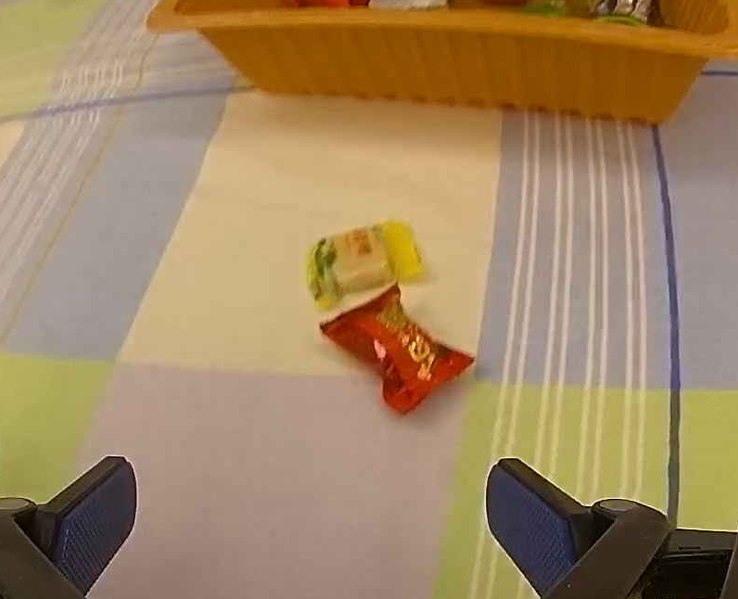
Out of the spot at pixel (x=731, y=581) and the spot at pixel (x=161, y=11), the one further from the camera is the spot at pixel (x=161, y=11).
The camera depth at the spot at pixel (x=147, y=212) is 33 cm.
The camera is separated from the spot at pixel (x=463, y=44) by 28 cm.
The distance between the camera and the spot at pixel (x=366, y=353) comes out to 25 cm.
In this image, the depth of the spot at pixel (x=464, y=213) is roughly 29 cm.
